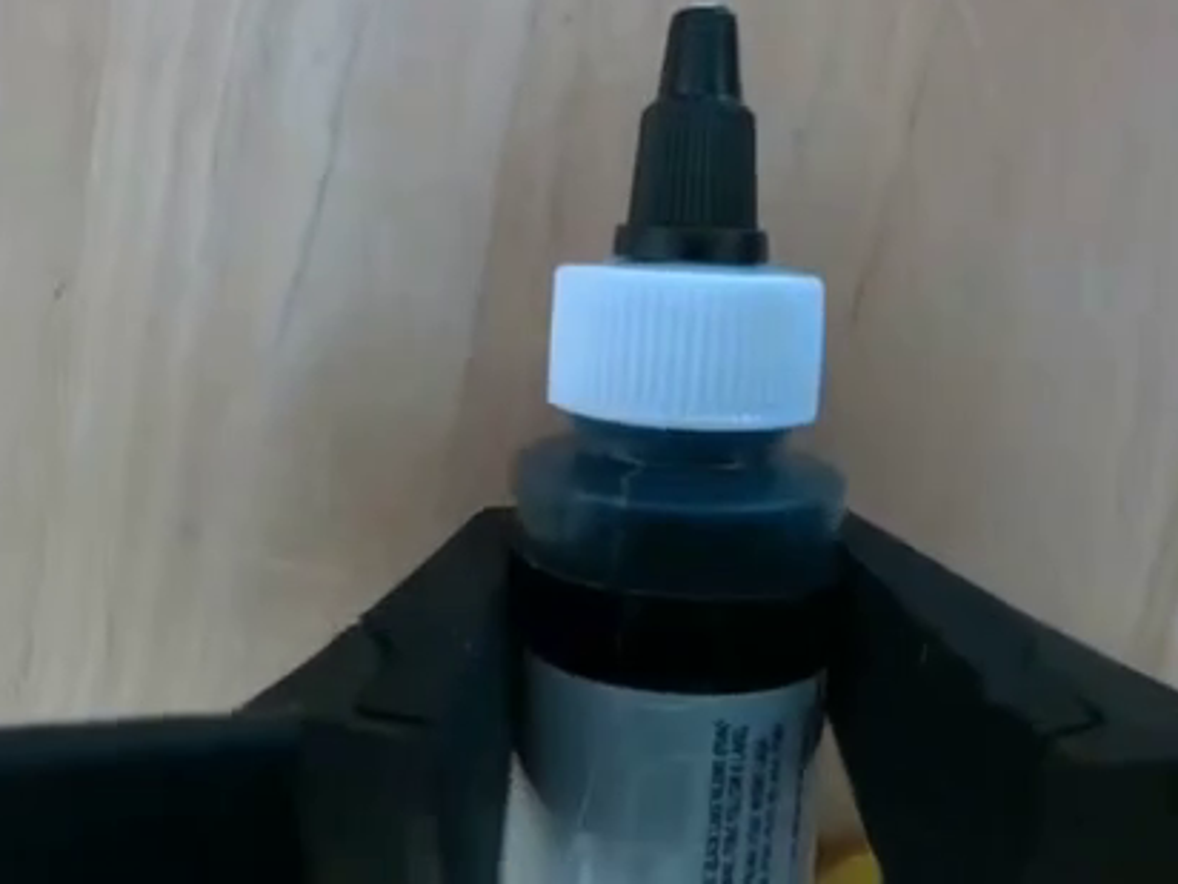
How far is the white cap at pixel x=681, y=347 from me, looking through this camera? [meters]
0.077 meters

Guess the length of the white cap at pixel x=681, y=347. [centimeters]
2.4 centimeters

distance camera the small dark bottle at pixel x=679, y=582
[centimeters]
7.8 centimeters

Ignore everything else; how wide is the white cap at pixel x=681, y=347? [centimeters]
1.4 centimeters

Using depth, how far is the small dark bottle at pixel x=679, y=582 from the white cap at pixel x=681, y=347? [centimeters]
2.0 centimeters

